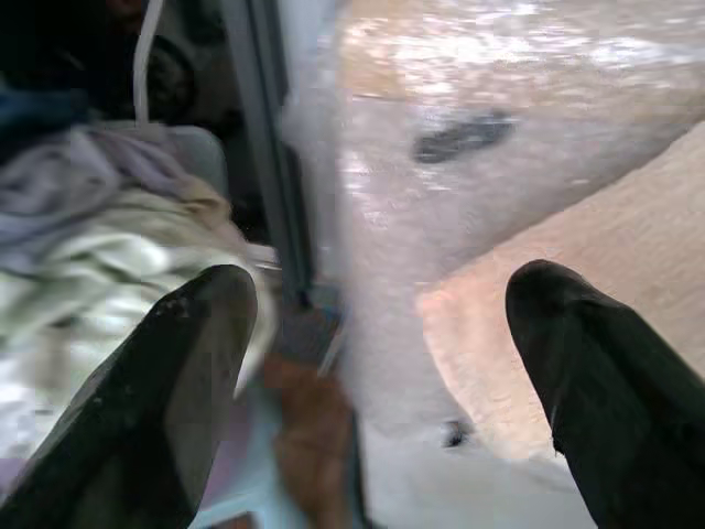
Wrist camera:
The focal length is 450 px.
the spot at 58,249 camera distance (cm) = 23.9
the spot at 119,354 vs the spot at 570,139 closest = spot at 119,354
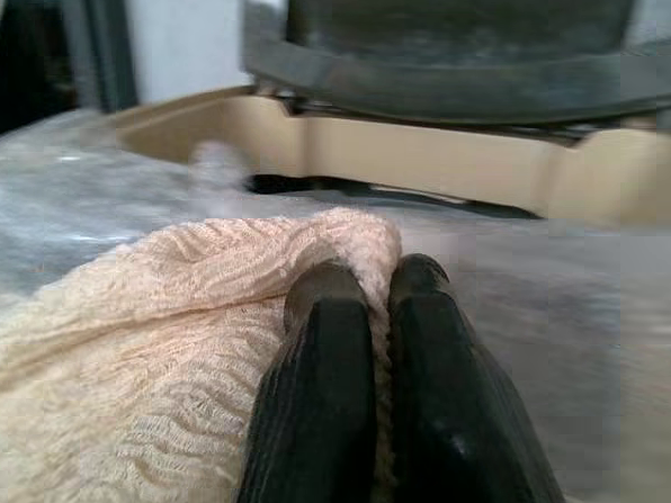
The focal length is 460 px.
the spot at 234,449 camera distance (cm) = 7.1
the spot at 23,326 vs the spot at 475,341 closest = spot at 475,341
